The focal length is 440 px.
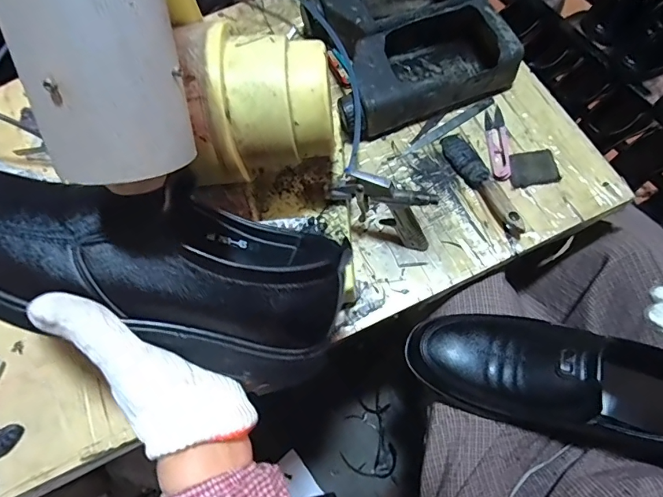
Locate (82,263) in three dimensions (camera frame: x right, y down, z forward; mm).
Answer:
(-142, 9, 265)

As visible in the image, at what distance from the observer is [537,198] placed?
48.2 cm

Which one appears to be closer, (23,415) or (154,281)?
(154,281)

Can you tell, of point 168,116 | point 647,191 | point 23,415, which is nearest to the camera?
point 168,116

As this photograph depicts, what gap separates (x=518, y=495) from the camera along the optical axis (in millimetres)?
374

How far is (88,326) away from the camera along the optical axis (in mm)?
254

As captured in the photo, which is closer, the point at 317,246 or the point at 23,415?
the point at 317,246

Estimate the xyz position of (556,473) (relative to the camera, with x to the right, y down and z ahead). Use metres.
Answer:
(0.204, 0.203, 0.378)

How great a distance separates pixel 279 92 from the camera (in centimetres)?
32.1

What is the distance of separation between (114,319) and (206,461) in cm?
9.9

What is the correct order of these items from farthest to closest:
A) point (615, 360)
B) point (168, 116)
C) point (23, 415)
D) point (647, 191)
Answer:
1. point (647, 191)
2. point (23, 415)
3. point (615, 360)
4. point (168, 116)

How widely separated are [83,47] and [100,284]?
0.455 feet

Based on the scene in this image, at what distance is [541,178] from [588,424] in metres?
0.266

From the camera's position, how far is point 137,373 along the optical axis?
260mm

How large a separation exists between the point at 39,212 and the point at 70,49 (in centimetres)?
13.1

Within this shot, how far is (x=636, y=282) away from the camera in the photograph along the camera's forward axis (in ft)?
1.477

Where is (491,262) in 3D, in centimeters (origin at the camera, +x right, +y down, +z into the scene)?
(17.5, 1.5, 46.2)

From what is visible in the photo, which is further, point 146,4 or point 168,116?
point 168,116

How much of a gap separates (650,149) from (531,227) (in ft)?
2.023

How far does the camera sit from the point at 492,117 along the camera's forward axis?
529 millimetres

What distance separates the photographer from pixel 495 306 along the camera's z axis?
467 millimetres

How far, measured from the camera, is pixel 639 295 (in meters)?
0.447

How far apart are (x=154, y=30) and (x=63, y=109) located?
50 mm
